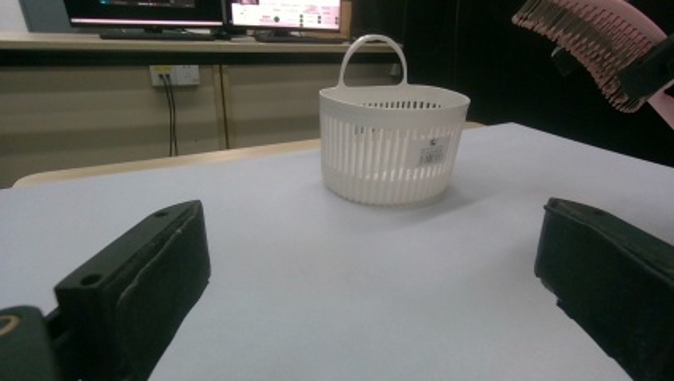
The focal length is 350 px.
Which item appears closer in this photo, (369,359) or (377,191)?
(369,359)

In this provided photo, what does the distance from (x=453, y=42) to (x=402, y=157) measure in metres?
1.068

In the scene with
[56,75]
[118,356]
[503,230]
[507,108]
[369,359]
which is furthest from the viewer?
[56,75]

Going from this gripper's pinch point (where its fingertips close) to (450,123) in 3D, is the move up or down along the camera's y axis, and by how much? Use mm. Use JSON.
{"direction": "up", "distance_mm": 72}

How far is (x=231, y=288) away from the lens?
240 mm

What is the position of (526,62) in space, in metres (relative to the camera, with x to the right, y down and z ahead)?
(0.538, -0.365, 0.973)

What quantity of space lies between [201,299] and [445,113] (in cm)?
25.4

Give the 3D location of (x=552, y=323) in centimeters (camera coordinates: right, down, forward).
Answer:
(14.1, 8.7, 22.4)

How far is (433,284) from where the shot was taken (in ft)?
0.827

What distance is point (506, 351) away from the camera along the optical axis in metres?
0.203

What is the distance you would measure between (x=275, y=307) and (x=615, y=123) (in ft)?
3.059

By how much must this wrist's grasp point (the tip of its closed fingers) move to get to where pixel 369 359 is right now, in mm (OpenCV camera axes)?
(9, 88, 81)

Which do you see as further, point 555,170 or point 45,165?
point 45,165

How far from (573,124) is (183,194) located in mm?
951

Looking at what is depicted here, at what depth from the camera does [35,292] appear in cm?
22.6

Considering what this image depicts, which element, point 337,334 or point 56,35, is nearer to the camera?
point 337,334

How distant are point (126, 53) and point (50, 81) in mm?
261

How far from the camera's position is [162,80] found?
4.239 ft

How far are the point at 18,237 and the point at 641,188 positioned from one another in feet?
2.164

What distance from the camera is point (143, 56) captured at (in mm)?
1228

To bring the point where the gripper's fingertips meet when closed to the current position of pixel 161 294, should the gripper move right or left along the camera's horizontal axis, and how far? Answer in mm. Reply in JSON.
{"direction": "left", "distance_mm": 44}

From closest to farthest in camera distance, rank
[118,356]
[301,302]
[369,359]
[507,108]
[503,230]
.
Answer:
[118,356]
[369,359]
[301,302]
[503,230]
[507,108]

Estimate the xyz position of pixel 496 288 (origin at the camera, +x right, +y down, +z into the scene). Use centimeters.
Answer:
(11.7, 7.2, 25.3)

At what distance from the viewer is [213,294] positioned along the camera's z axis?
233 mm

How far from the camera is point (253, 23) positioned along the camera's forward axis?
5.532 ft

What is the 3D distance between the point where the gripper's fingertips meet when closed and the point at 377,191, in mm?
232

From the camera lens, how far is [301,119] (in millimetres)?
1661
